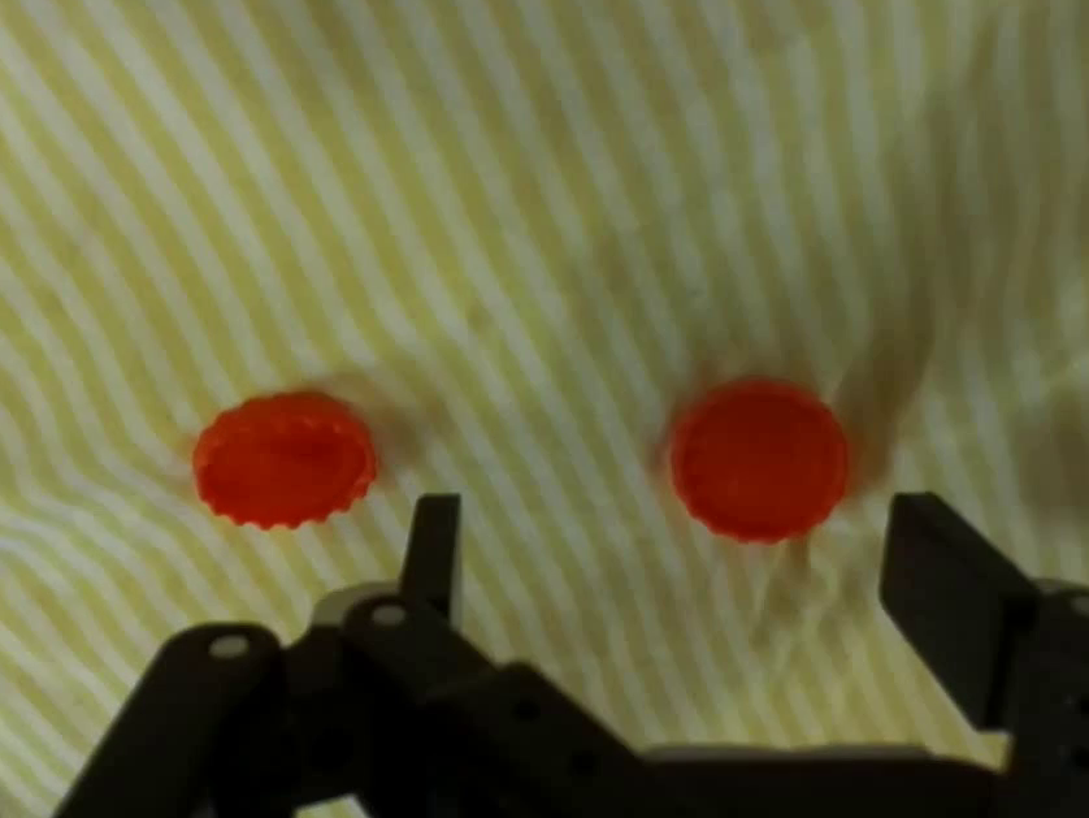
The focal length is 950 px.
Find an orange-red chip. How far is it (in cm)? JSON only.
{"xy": [762, 466], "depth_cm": 16.7}
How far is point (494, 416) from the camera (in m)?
0.166
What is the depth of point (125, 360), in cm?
16.0
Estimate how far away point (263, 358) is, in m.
0.160
